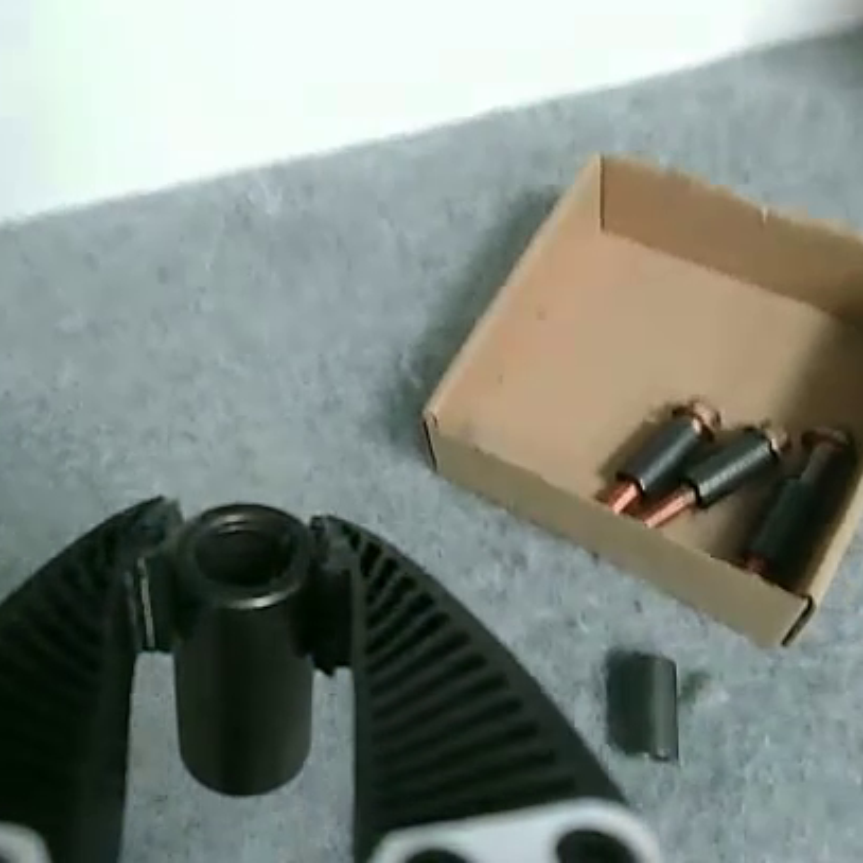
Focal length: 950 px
- From the camera's angle, does the black sleeve at <238, 675> head right if it's pushed away from the loose sleeve at <641, 705>?
- No
- Which way should the black sleeve at <238, 675> slide to reach the nearer side edge of the photo, left or right?
- Left
- To put the loose sleeve at <641, 705> dead centre, is aiming the camera a bit more to the left the correct fix?
- No
- If the rule is 'grab the loose sleeve at <641, 705> unless it is farther from the camera than the black sleeve at <238, 675>', should the loose sleeve at <641, 705> be grabbed?
- No
